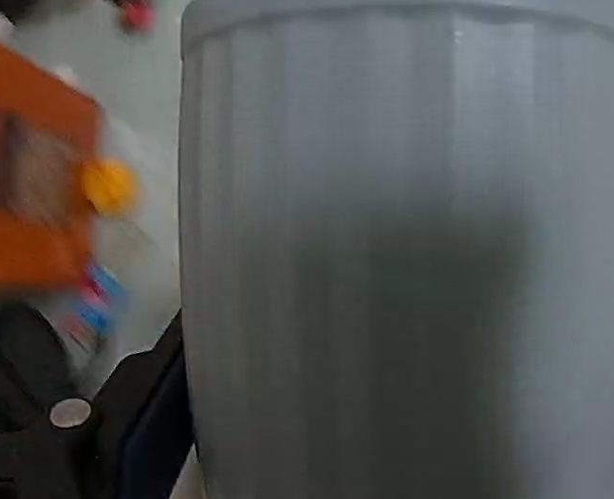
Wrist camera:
Operator: Give the pixel coordinates of the orange box.
Robot: (7, 166)
Operator: Can you measure the surface at (25, 241) to the surface at (209, 57)?
Robot: About 24.7cm.
Operator: Is there a grey ribbed cup in this image?
Robot: Yes.
